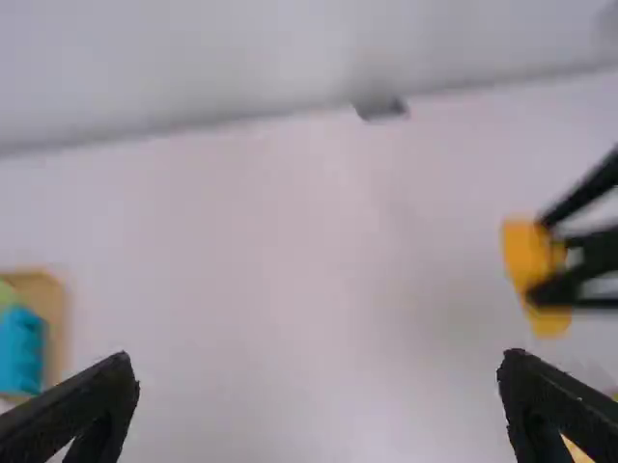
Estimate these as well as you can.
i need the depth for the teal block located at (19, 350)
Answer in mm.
265 mm

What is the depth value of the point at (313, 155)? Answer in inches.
15.9 in

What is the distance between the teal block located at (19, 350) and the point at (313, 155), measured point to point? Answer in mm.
300 mm

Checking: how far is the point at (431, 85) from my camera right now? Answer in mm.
488 mm

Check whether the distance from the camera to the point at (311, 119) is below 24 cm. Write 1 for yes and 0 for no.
0

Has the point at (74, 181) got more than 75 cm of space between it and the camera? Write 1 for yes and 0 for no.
0

